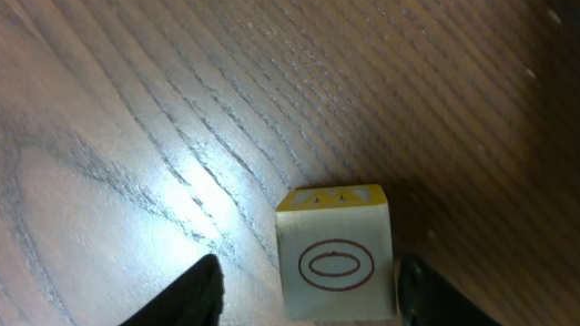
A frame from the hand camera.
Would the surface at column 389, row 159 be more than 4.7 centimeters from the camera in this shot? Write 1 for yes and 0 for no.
1
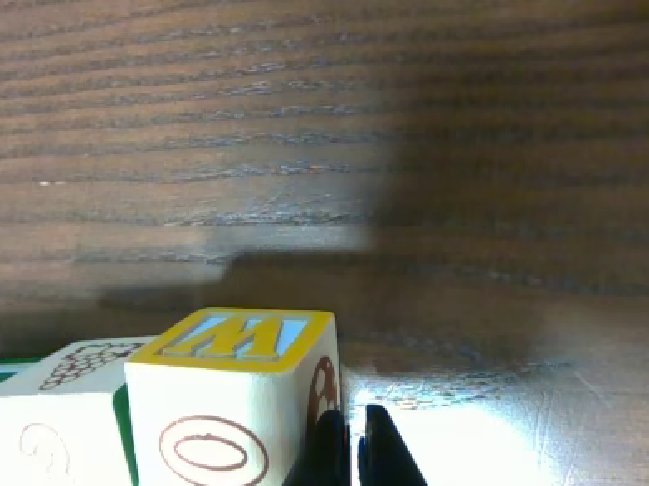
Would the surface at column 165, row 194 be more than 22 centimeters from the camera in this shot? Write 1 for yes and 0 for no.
0
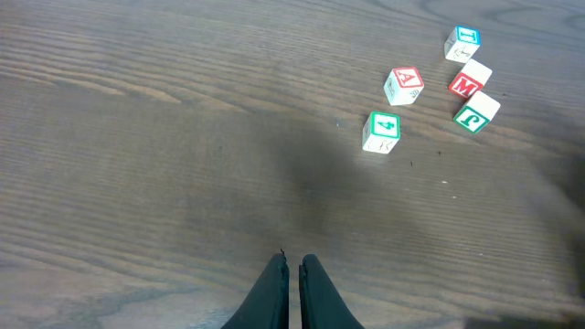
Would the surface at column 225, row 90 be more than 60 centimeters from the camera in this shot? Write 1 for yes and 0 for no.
0
